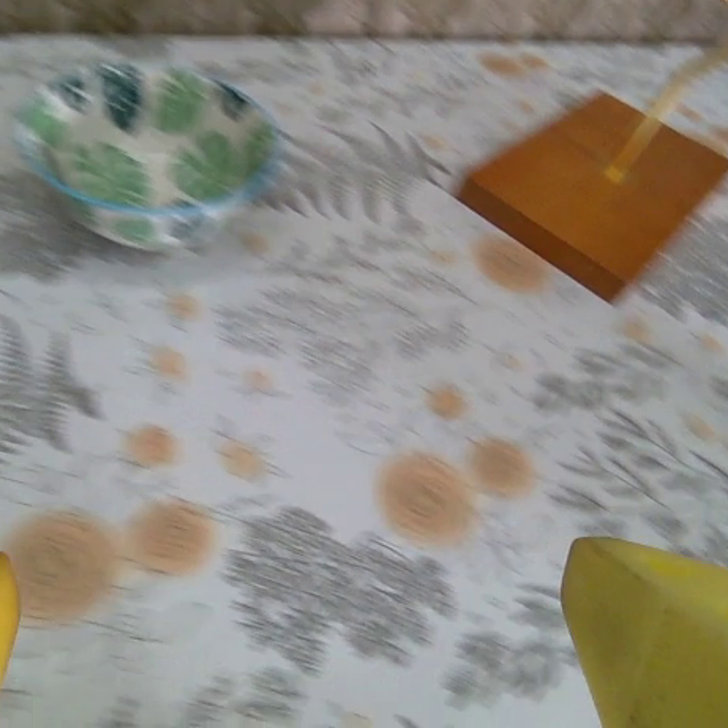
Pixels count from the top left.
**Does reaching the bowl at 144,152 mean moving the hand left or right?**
left

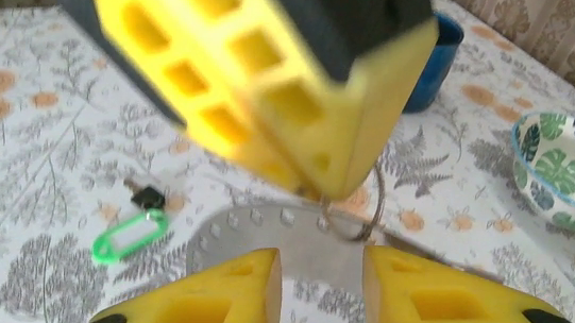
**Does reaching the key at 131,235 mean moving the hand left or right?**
left

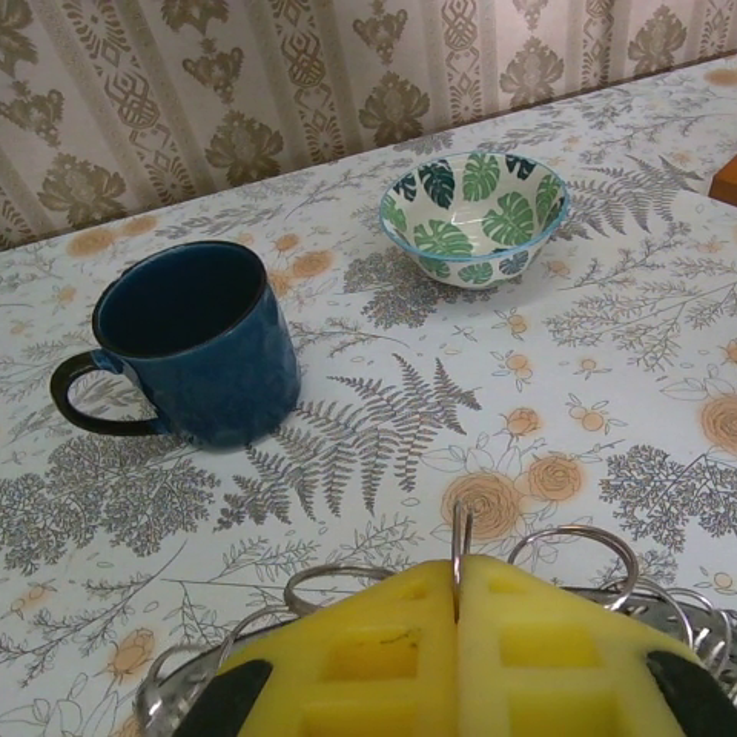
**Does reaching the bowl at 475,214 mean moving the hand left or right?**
right

